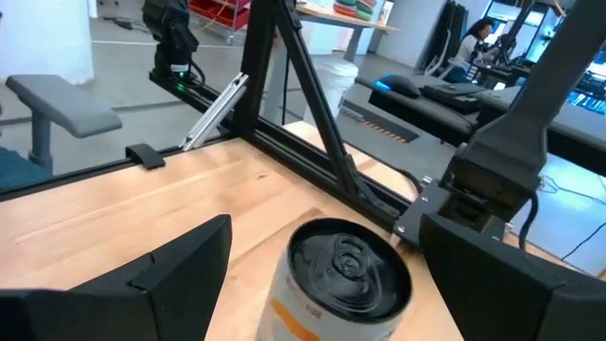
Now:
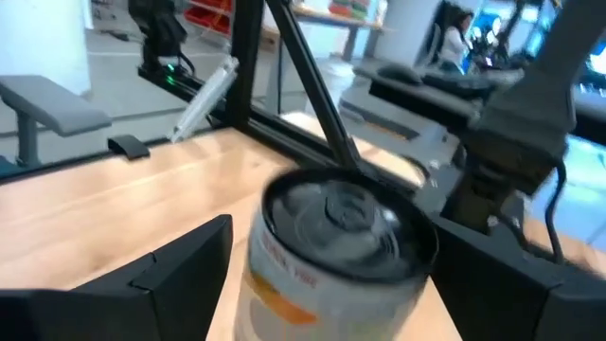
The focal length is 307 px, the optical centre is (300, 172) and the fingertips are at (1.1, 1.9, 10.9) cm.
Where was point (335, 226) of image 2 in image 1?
[338, 273]
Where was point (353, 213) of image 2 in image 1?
[352, 263]
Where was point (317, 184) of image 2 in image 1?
[327, 236]
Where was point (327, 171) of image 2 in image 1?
[335, 225]
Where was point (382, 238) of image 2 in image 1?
[371, 282]
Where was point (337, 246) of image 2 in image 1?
[338, 289]
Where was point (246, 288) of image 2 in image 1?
[271, 310]
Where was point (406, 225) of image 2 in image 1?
[391, 271]
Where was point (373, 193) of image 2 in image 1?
[369, 244]
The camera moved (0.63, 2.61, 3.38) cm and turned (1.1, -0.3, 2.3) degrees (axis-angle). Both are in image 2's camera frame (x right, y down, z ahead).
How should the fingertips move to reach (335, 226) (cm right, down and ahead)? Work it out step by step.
In image 1: (338, 273)
Lens distortion: small
With the camera's turn undone = (338, 273) rotated by (-1.1, 0.3, -2.3) degrees = (344, 278)
Disparity in y = 278 - 226 = 52 px
Pixels from centre = 278 - 172 = 106 px
Depth = (focal length · move down - pixels from centre · move ahead) / disparity = (307 · 2.61 - 106 · 3.38) / 52 = (801.27 - 358.28) / 52 = 442.99 / 52 = 8.5 cm
Right of the camera = (x - centre x) · depth / focal length = (335 - 300) · 8.5 / 307 = 1.0 cm
Down from the camera = (y - centre y) · depth / focal length = (226 - 172) · 8.5 / 307 = 1.5 cm
From the fingertips = (right, down, depth) - fingertips = (1.0, 1.5, 8.5) - (1.1, 1.9, 10.9) = (-0.1, -0.4, -2.4) cm
Between the fingers? maybe
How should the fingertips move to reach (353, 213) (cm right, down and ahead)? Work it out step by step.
In image 1: (352, 263)
Lens distortion: small
With the camera's turn undone = (352, 263) rotated by (-1.1, 0.3, -2.3) degrees = (358, 267)
Disparity in y = 267 - 213 = 54 px
Pixels from centre = 267 - 172 = 95 px
Depth = (focal length · move down - pixels from centre · move ahead) / disparity = (307 · 2.61 - 95 · 3.38) / 54 = (801.27 - 321.1) / 54 = 480.17 / 54 = 8.9 cm
Right of the camera = (x - centre x) · depth / focal length = (353 - 300) · 8.9 / 307 = 1.5 cm
Down from the camera = (y - centre y) · depth / focal length = (213 - 172) · 8.9 / 307 = 1.2 cm
From the fingertips = (right, down, depth) - fingertips = (1.5, 1.2, 8.9) - (1.1, 1.9, 10.9) = (0.4, -0.7, -2.0) cm
Between the fingers? maybe
